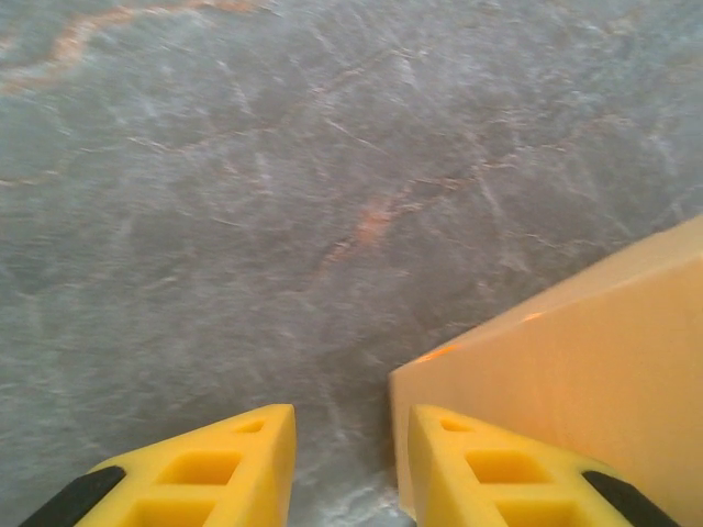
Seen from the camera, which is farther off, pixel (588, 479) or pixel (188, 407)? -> pixel (188, 407)
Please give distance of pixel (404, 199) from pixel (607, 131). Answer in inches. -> 5.8
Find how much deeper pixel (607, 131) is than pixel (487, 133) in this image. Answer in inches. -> 1.5
